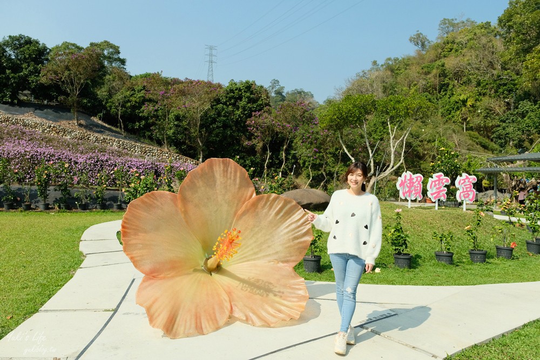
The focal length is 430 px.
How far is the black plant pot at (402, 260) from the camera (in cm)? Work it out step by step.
Opposite edges: (393, 256), (412, 256)
Actual span: about 25.7 cm
Apparent span = 412 - 393 = 19 px
Distance = focal length * actual span / apparent span = 430 * 25.7 / 19 = 581.6 cm
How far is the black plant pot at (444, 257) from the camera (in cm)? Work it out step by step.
Opposite edges: (434, 253), (453, 253)
Actual span: about 28.1 cm
Apparent span = 453 - 434 = 19 px
Distance = focal length * actual span / apparent span = 430 * 28.1 / 19 = 635.9 cm
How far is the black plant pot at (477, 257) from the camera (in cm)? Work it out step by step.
Opposite edges: (468, 252), (487, 252)
Actual span: about 28.3 cm
Apparent span = 487 - 468 = 19 px
Distance = focal length * actual span / apparent span = 430 * 28.3 / 19 = 640.5 cm
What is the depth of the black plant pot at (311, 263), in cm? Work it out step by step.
Opposite edges: (303, 264), (320, 264)
Actual span: about 21.8 cm
Apparent span = 320 - 303 = 17 px
Distance = focal length * actual span / apparent span = 430 * 21.8 / 17 = 551.4 cm
